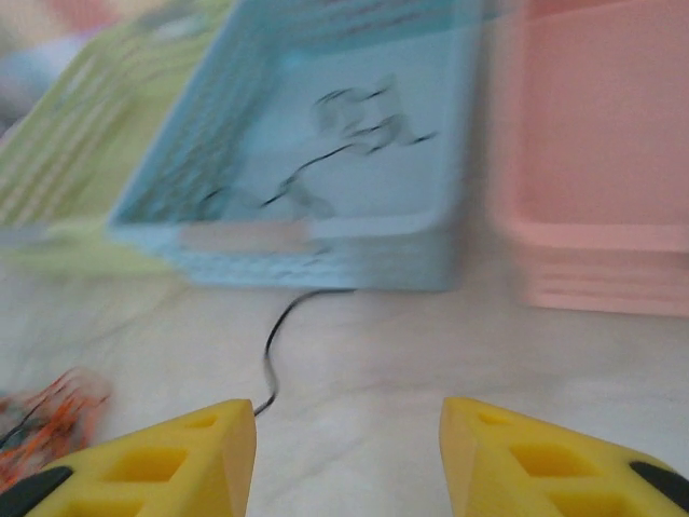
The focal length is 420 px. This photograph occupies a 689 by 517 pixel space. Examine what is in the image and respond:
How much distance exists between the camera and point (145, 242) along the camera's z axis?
0.243 meters

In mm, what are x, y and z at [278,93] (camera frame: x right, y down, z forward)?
(-65, -164, 420)

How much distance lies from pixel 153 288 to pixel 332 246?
20.4cm

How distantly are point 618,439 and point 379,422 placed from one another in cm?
10.9

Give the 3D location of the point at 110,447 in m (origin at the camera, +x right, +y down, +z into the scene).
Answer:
(-0.039, 0.032, 0.070)

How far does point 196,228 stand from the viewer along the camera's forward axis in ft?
0.737

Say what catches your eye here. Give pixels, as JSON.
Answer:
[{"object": "loose black wire", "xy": [277, 324]}]

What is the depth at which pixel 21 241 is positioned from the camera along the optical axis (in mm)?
297

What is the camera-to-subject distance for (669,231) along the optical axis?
0.463 feet

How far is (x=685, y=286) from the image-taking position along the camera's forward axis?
0.172 m

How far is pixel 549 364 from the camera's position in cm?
21.0

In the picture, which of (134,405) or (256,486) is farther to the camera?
(134,405)

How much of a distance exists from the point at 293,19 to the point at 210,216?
0.216m

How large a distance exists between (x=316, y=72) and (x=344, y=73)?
0.034 m

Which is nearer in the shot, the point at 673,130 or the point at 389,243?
the point at 389,243

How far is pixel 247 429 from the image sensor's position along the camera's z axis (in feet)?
0.287

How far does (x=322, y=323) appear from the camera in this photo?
0.267 m

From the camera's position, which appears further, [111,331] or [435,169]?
[111,331]
